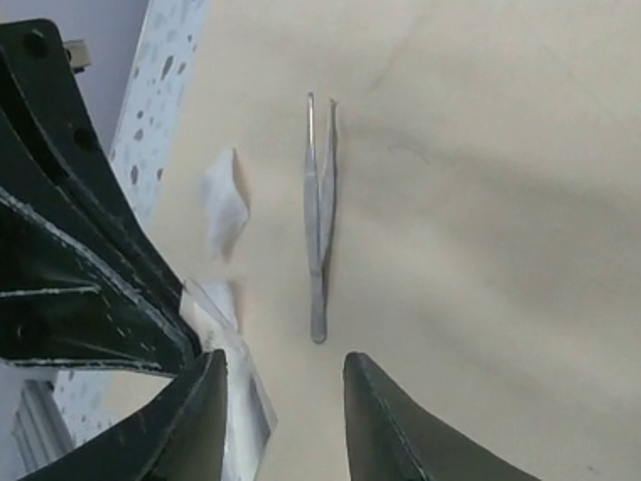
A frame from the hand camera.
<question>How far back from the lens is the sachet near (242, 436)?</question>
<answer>I'd estimate 15.0 centimeters.</answer>
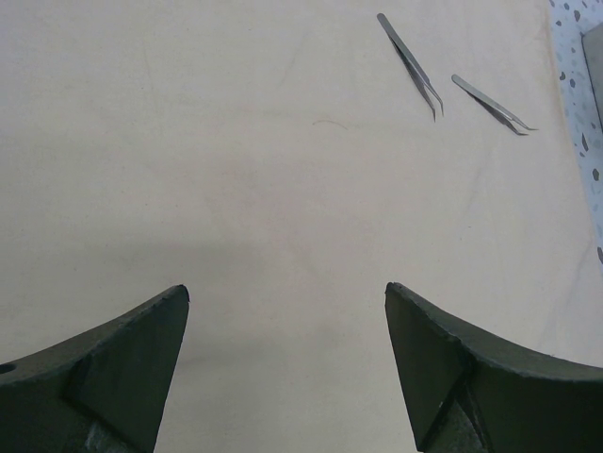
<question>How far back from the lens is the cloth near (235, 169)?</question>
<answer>I'd estimate 25.3 centimeters.</answer>
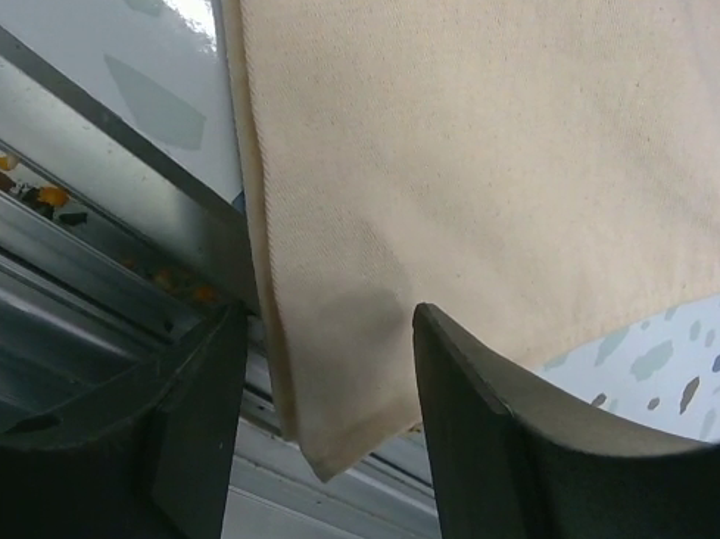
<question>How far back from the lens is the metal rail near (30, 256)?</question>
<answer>I'd estimate 11.2 centimeters.</answer>
